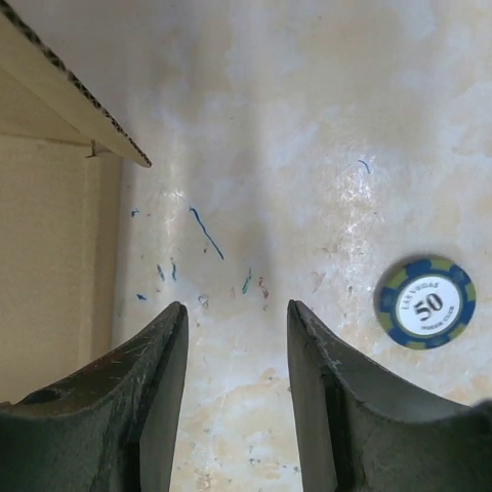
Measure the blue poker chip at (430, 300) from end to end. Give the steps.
Physical size ≈ 4.0 cm
Endpoints: (384, 327), (470, 278)
Apparent size = √((470 − 384)² + (327 − 278)²) = 99 px
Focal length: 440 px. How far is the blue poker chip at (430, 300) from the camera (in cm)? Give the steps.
Depth = focal length × physical size ÷ apparent size = 440 × 4.0 ÷ 99 = 17.8 cm
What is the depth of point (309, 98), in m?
0.163
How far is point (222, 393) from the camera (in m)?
0.195
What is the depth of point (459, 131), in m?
0.166
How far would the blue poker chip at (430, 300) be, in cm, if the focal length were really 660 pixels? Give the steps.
Depth = focal length × physical size ÷ apparent size = 660 × 4.0 ÷ 99 = 26.7 cm
